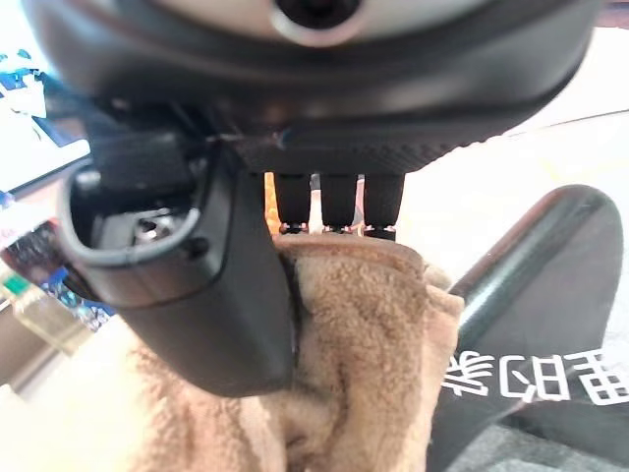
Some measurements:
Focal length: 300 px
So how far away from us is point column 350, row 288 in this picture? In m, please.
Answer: 0.089 metres
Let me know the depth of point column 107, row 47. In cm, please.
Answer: 4.6 centimetres
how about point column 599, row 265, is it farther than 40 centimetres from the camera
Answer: no
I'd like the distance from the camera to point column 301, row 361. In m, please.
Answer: 0.093 metres
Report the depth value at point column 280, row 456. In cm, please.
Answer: 9.6 centimetres
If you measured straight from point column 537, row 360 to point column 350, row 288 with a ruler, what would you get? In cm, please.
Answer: 12.8 centimetres
